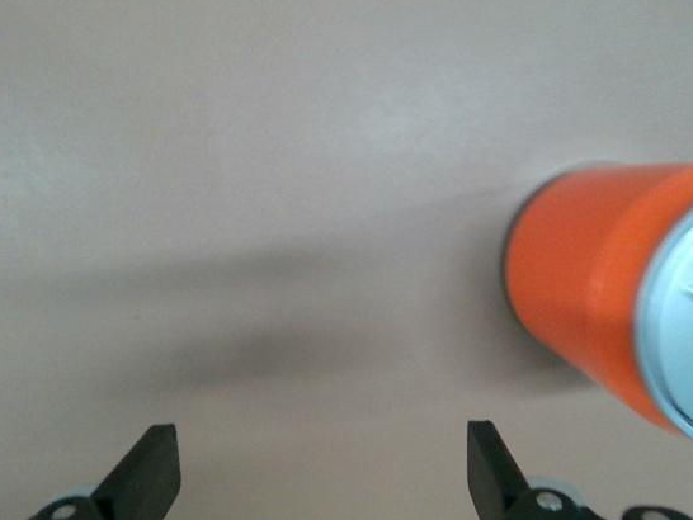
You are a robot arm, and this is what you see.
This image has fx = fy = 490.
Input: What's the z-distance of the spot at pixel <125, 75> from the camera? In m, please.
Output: 0.436 m
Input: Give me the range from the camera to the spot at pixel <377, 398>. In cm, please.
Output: 48.3 cm
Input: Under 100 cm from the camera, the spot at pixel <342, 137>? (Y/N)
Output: Y
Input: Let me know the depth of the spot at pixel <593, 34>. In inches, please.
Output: 16.9 in
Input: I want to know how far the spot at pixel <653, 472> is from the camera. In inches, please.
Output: 19.5 in
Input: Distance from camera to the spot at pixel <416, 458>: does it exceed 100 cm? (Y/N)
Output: N
